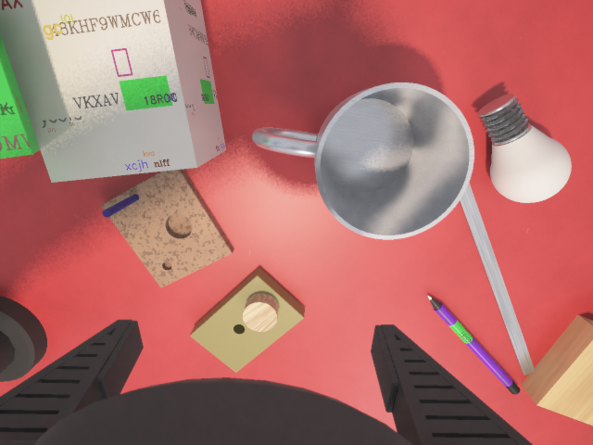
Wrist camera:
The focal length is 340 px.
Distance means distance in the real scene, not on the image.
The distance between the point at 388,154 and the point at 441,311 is 15.4 cm.
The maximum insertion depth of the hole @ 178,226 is 0.7 cm.
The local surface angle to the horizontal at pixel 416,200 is 88 degrees.
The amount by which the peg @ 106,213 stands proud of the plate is 4.4 cm.
